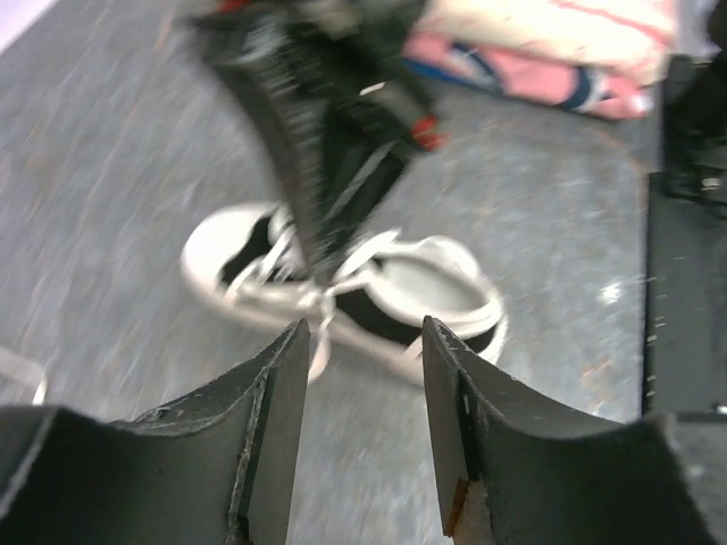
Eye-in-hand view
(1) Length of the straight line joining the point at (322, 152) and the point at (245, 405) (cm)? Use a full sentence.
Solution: The vector from the point at (322, 152) to the point at (245, 405) has a length of 12.7 cm.
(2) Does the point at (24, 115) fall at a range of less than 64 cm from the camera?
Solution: yes
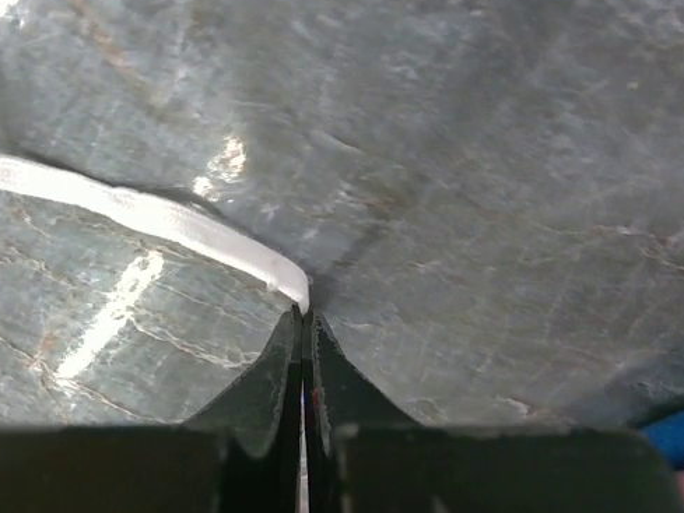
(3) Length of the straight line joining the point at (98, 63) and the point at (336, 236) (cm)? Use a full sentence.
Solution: The vector from the point at (98, 63) to the point at (336, 236) has a length of 6.7 cm.
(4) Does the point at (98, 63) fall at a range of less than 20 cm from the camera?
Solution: yes
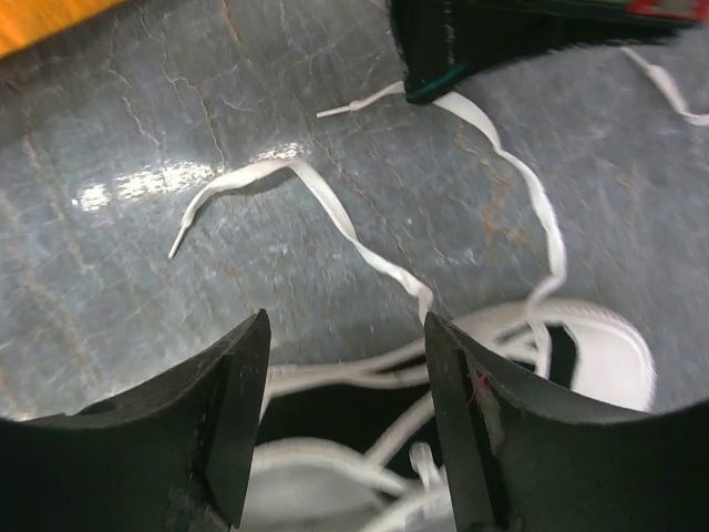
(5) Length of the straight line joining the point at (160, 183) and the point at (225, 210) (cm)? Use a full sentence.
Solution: The vector from the point at (160, 183) to the point at (225, 210) has a length of 3.7 cm.
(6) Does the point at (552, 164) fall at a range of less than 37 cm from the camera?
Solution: yes
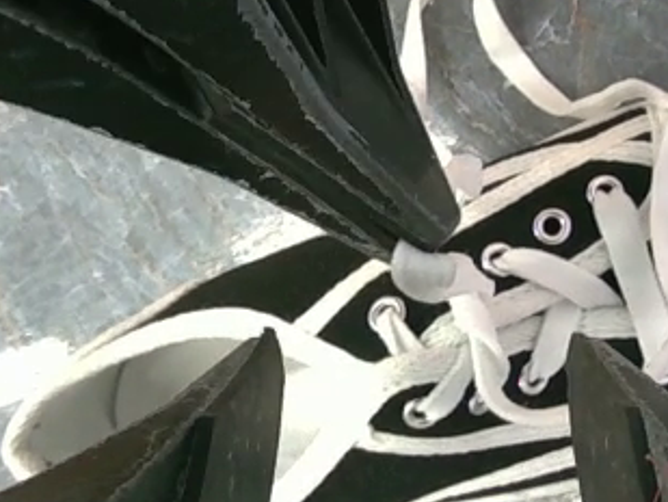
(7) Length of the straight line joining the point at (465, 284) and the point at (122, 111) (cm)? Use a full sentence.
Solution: The vector from the point at (465, 284) to the point at (122, 111) has a length of 9.1 cm.
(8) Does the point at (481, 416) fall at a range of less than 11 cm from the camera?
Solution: no
